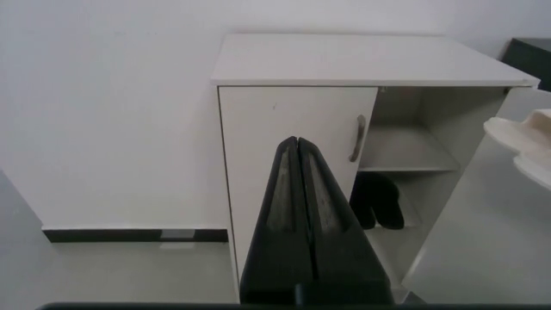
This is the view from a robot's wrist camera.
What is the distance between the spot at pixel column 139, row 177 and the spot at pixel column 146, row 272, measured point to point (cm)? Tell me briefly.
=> That's roughly 34.7 cm.
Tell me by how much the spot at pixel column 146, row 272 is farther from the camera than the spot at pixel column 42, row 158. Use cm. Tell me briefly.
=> About 15.1 cm.
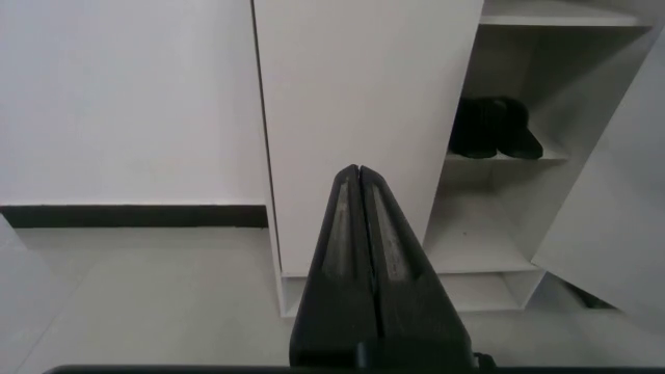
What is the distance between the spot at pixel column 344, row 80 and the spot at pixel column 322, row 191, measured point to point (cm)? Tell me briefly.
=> That's roughly 20.4 cm.
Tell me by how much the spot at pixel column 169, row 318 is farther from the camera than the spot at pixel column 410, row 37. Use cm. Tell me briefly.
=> About 24.6 cm.
